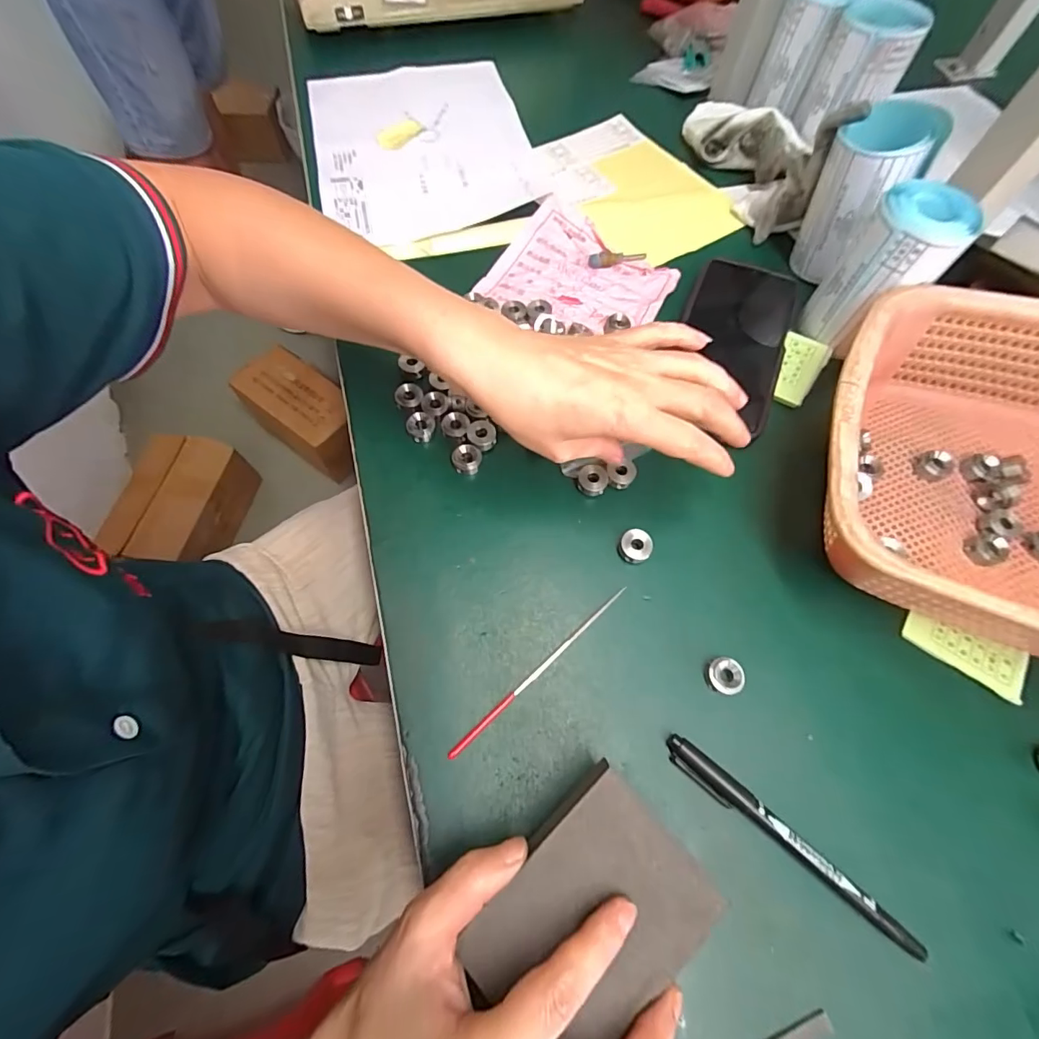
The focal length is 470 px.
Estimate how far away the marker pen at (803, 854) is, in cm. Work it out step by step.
Edge pixels: (665, 740), (927, 957)
True size parallel to the image plane ≈ 17.0 cm
Size in the image = √((927 − 665)² + (957 − 740)²) = 340 px
Depth = focal length × true size ÷ size in the image = 470 × 17.0 ÷ 340 = 23.5 cm
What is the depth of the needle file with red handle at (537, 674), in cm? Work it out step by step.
Edge pixels: (448, 759), (624, 588)
True size parallel to the image plane ≈ 14.0 cm
Size in the image = √((624 − 448)² + (759 − 588)²) = 245 px
Depth = focal length × true size ÷ size in the image = 470 × 14.0 ÷ 245 = 26.9 cm
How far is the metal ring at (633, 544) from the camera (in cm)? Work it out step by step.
Edge pixels: (635, 528), (635, 564)
True size parallel to the image plane ≈ 2.3 cm
Size in the image = 564 − 528 = 36 px
Depth = focal length × true size ÷ size in the image = 470 × 2.3 ÷ 36 = 30.0 cm
